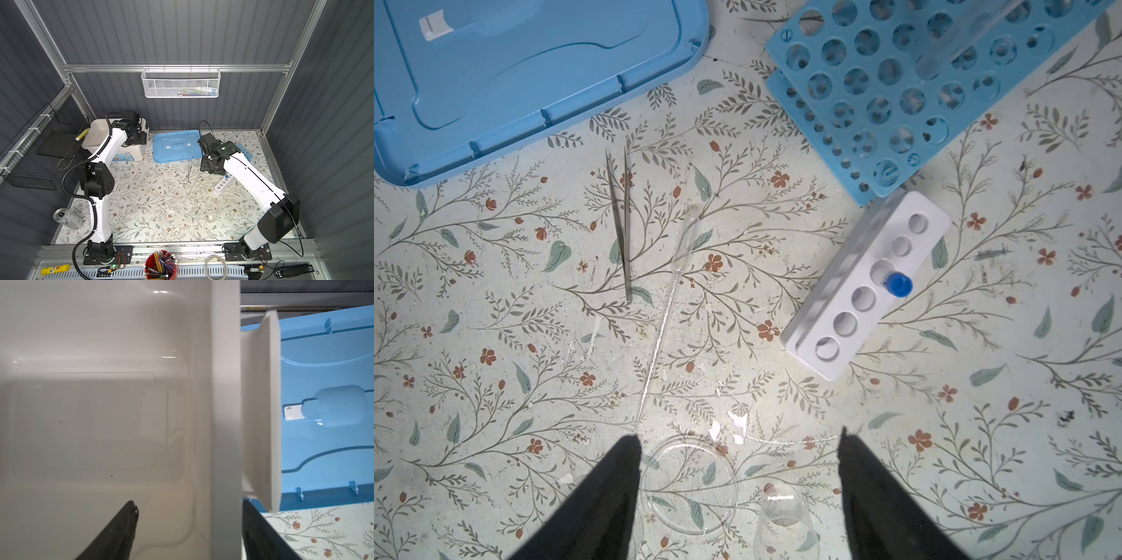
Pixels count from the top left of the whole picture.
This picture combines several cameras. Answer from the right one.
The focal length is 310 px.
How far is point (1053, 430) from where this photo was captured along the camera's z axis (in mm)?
279

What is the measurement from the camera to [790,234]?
27.8 centimetres

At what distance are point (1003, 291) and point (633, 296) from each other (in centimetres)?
32.3

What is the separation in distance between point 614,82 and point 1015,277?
37.7cm

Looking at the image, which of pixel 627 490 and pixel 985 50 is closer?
pixel 627 490

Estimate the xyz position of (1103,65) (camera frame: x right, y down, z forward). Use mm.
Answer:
(277, -157, 251)

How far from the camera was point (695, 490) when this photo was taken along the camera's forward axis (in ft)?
1.002

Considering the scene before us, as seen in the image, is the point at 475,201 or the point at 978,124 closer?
the point at 978,124

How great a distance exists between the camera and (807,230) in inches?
10.90

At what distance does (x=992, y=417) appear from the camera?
28.1 cm

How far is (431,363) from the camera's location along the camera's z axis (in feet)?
1.019

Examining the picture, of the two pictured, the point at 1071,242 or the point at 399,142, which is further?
the point at 399,142

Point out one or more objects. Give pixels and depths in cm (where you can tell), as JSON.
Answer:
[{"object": "white rack", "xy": [865, 286], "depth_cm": 23.0}, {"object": "thin clear pipette", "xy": [667, 301]}, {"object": "blue rack", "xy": [913, 87], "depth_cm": 20.9}, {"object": "tweezers", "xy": [619, 233], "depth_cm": 28.7}]

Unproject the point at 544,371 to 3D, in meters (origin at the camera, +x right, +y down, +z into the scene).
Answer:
(-0.199, 0.084, 0.304)

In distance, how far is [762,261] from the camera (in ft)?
0.924

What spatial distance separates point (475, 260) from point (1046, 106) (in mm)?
519

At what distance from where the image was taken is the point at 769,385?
29.2 centimetres

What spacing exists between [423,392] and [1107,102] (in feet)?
2.172
